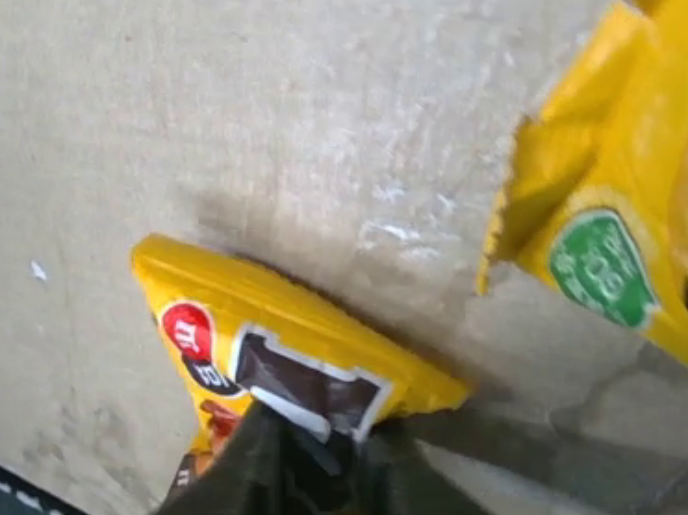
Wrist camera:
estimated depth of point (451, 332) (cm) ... 13.4
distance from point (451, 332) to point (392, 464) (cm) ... 3.4
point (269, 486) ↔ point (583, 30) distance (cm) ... 6.8
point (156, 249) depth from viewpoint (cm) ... 14.4
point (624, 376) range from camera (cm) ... 11.9
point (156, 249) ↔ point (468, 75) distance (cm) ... 6.4
